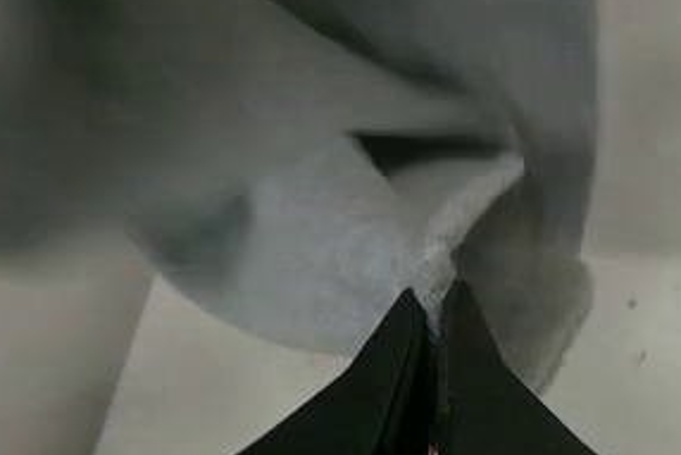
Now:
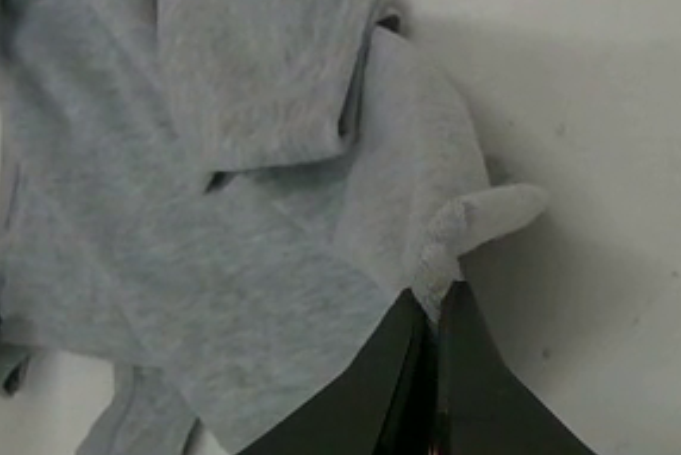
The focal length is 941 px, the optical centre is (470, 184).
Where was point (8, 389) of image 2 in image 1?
hidden
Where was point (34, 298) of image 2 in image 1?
hidden
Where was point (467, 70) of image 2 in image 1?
out of view
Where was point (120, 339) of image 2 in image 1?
hidden
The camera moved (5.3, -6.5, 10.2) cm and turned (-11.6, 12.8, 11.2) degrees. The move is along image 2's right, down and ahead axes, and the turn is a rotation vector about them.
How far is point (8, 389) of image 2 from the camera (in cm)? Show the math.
In image 1: hidden, so can't triangulate
Depth ~ 43.0 cm
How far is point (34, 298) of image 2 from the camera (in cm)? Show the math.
In image 1: hidden, so can't triangulate
Depth ~ 40.6 cm
